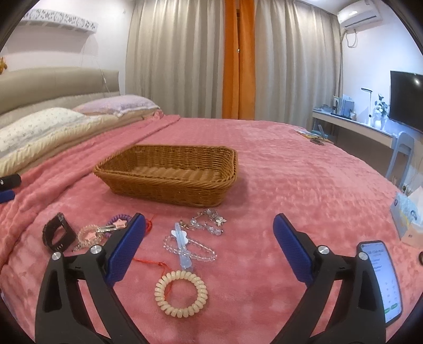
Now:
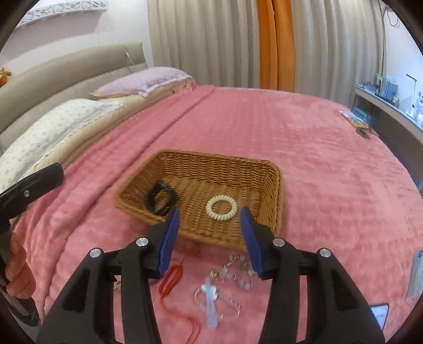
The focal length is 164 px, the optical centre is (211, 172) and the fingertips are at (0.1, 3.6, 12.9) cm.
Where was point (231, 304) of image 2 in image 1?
[204, 247]
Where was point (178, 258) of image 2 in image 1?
[148, 217]
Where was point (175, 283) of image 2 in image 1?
[145, 236]
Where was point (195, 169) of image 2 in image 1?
[163, 158]
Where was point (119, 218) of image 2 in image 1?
[93, 194]
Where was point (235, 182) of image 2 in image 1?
[198, 166]
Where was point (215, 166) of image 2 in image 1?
[181, 153]
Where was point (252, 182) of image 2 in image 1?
[213, 165]
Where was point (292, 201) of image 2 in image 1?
[250, 178]
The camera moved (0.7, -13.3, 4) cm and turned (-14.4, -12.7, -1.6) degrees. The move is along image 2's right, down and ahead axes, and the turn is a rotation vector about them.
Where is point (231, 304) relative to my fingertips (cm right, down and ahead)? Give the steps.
In image 1: (204, 247)
Lens distortion: too large to triangulate
Depth ≈ 16.8 cm
Right of the camera ≈ 2.9 cm
Down from the camera ≈ 18.0 cm
Offset = (right, down, depth) − fingertips = (2.9, 18.0, 16.8) − (0.1, 3.6, 12.9) = (2.8, 14.4, 3.9) cm
Between the fingers? no
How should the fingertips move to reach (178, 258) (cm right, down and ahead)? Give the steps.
In image 1: (148, 217)
Lens distortion: too large to triangulate
Depth ≈ 23.1 cm
Right of the camera ≈ -5.2 cm
Down from the camera ≈ 13.8 cm
Offset = (right, down, depth) − fingertips = (-5.2, 13.8, 23.1) − (0.1, 3.6, 12.9) = (-5.3, 10.2, 10.2) cm
Between the fingers? no
